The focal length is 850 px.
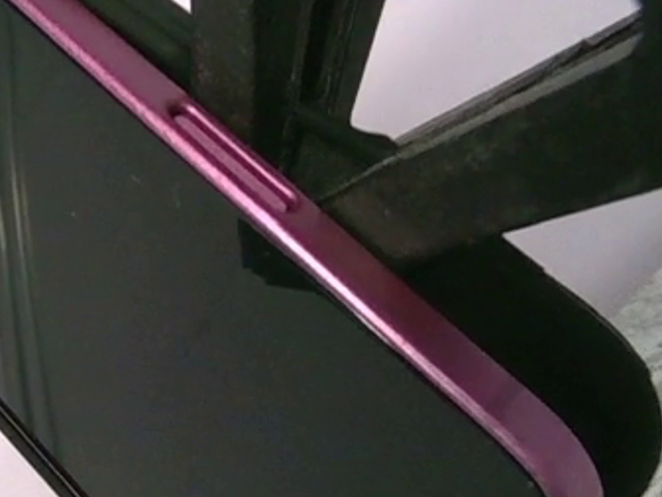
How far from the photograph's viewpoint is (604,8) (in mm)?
482

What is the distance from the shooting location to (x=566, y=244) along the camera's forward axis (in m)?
0.513

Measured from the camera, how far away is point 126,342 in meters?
0.110

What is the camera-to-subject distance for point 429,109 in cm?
45.5

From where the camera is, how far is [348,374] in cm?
9.1

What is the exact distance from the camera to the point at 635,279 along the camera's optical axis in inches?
21.03

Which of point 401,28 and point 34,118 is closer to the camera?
point 34,118

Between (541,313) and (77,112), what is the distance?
56 millimetres

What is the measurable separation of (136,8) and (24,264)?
0.136 feet

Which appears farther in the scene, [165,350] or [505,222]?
[165,350]

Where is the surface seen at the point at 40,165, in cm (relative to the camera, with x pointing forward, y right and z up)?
(10.6, -3.8, 1.1)

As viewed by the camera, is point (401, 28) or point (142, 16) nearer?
point (142, 16)

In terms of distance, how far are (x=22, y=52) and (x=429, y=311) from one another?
2.22 inches

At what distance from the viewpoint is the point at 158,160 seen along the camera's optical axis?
9.3 cm

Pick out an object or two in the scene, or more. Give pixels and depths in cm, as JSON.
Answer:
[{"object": "phone", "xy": [97, 354], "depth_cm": 11.5}]

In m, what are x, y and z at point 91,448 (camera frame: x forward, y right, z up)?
(0.126, -0.037, -0.031)

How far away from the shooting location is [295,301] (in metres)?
0.091
